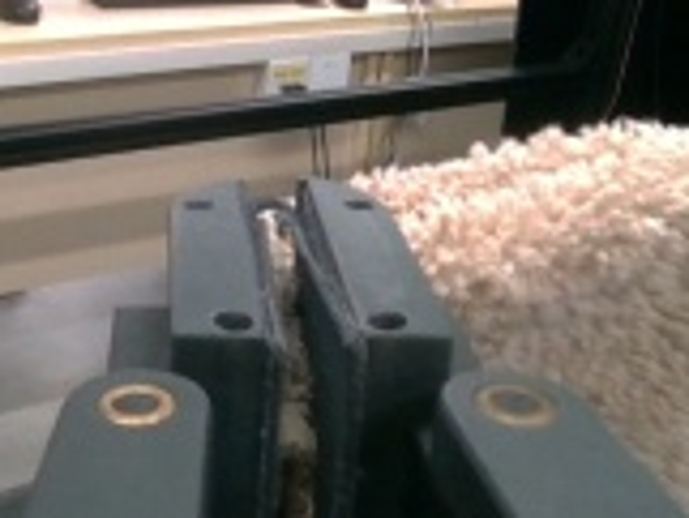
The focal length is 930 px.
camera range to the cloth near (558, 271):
0.15 meters
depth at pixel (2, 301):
2.00 meters
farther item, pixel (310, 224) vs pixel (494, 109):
pixel (494, 109)
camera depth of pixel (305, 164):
1.69 meters
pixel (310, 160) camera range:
1.69 meters
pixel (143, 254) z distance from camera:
1.55 meters
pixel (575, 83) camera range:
1.50 meters
